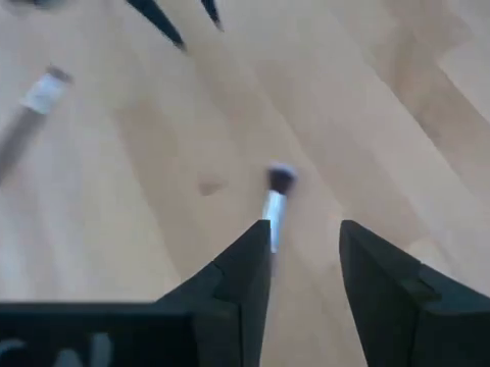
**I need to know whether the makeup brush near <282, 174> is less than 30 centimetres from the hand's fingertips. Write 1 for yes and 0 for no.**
1

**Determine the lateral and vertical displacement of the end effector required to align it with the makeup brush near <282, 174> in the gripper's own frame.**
left: 0.7 centimetres, down: 3.8 centimetres

